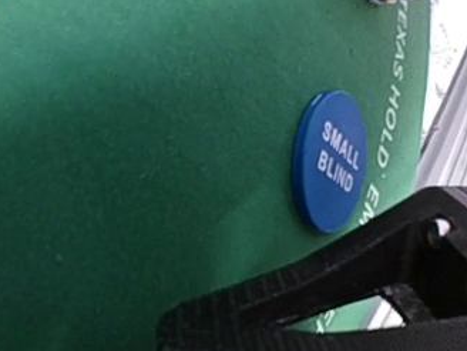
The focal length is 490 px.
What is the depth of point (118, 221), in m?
0.10
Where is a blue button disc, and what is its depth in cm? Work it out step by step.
Position in the image: (331, 146)
Opposite edges: (330, 92), (330, 231)
Apparent size = 231 − 92 = 139 px
Physical size ≈ 4.7 cm
Distance = focal length × physical size ÷ apparent size = 490 × 4.7 ÷ 139 = 16.6 cm
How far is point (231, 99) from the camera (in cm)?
12.0
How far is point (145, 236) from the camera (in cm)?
10.6
